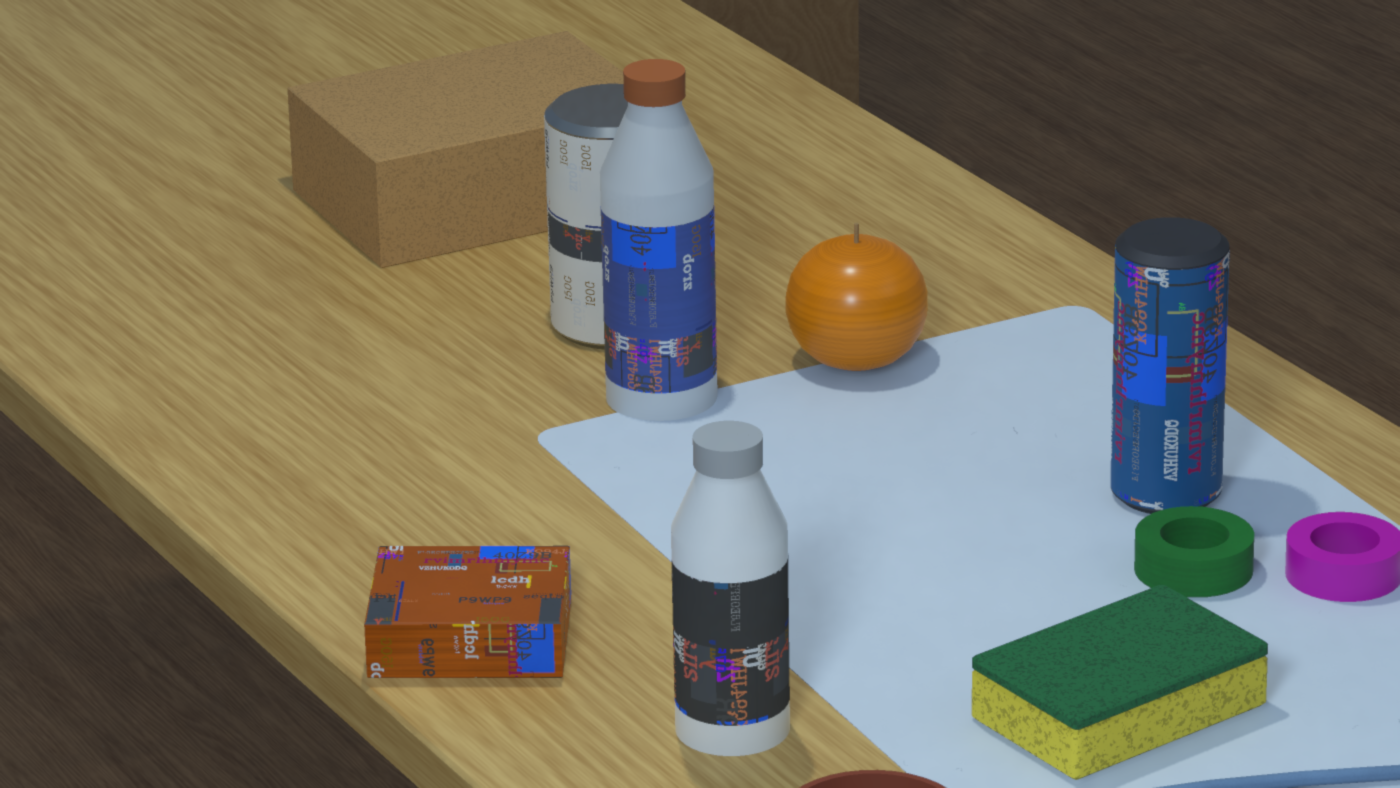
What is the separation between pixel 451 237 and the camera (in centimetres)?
267.0

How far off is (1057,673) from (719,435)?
18.2 centimetres

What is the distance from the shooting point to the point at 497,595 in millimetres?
2263

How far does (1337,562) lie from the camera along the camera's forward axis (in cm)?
229.6

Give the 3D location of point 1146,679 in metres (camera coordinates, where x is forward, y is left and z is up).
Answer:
(2.176, -0.193, -0.123)

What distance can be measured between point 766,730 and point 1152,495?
11.11 inches

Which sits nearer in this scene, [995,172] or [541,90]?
[541,90]

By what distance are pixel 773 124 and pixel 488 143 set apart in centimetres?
22.7

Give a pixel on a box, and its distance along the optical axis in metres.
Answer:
[468,612], 2.249 metres

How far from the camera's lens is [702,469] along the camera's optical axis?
7.029 feet

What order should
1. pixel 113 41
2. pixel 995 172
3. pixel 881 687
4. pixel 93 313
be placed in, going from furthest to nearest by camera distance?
pixel 995 172, pixel 113 41, pixel 93 313, pixel 881 687

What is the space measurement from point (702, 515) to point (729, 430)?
0.038 metres

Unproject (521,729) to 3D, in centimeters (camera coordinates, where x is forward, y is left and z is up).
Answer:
(221.0, 7.8, -14.7)

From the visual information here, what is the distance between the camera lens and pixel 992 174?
4613 millimetres

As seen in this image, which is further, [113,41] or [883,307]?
[113,41]

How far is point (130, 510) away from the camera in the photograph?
96.34 inches

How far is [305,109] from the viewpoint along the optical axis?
270.8 centimetres

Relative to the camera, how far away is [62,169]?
2785 mm
